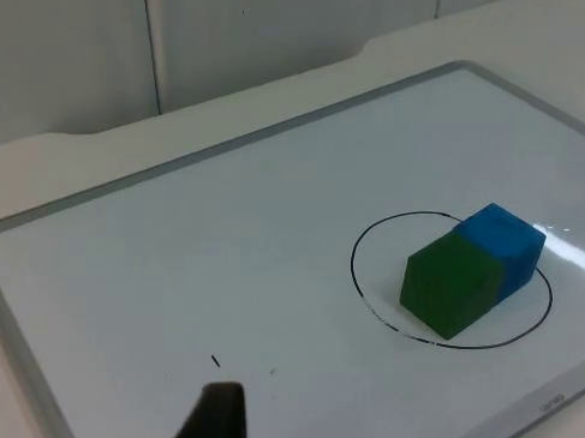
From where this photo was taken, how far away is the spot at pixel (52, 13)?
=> about 67.1 centimeters
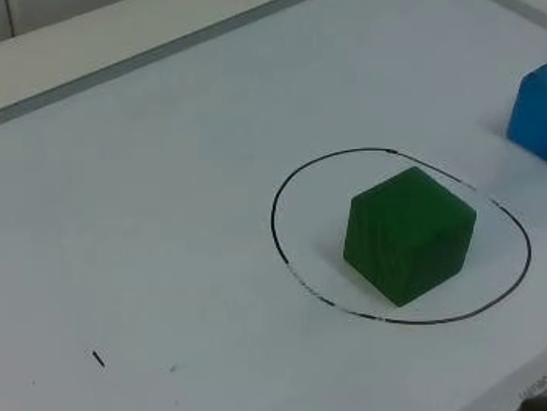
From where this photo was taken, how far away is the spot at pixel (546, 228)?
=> about 58.8 centimeters
